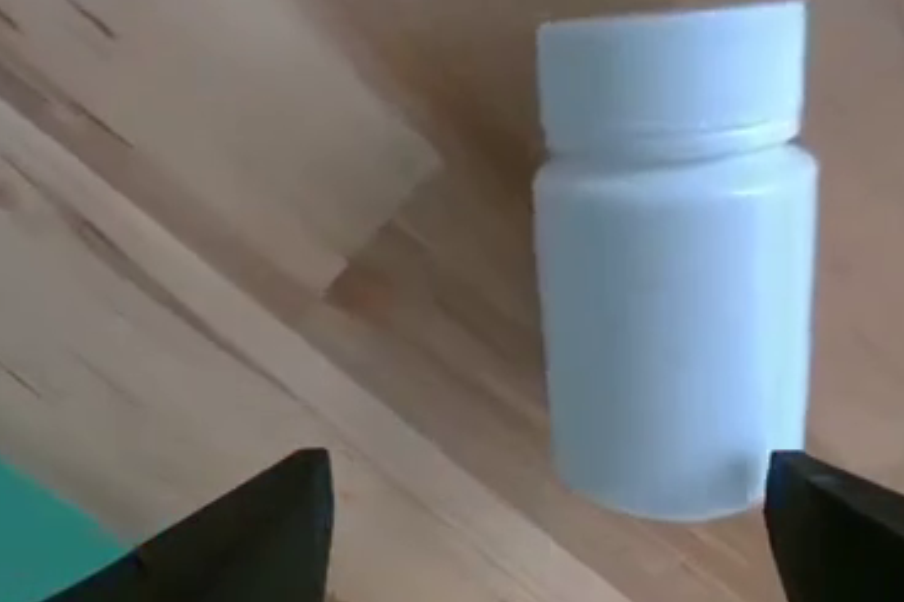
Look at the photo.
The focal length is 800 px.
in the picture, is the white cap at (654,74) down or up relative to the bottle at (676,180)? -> Up.
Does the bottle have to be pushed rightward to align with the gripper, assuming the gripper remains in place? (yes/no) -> No.
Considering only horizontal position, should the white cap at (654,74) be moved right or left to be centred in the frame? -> Left.
